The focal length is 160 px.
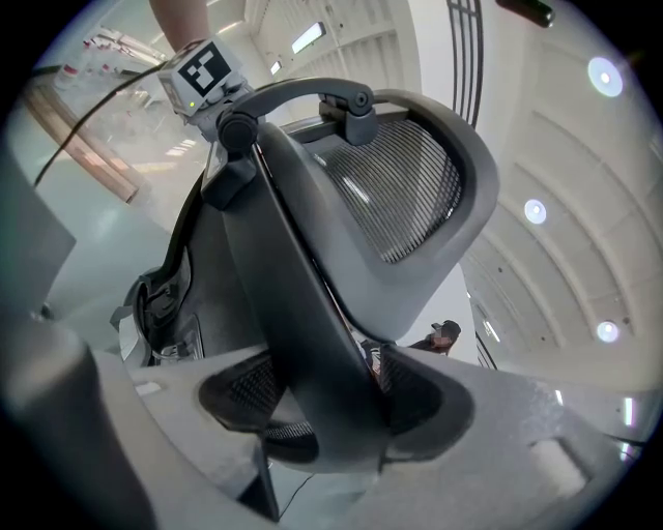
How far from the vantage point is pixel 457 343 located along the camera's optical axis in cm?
254.4

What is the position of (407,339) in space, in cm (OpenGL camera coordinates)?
(155.4, -156.9, -290.8)

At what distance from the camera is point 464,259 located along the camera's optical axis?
18.068ft

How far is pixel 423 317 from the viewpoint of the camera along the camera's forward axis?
300.8 cm

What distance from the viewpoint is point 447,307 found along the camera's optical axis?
2916 mm

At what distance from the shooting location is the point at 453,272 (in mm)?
3180

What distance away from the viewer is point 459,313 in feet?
9.106

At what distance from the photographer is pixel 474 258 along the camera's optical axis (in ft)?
16.366

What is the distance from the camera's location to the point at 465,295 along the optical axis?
9.449 ft

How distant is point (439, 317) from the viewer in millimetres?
2888
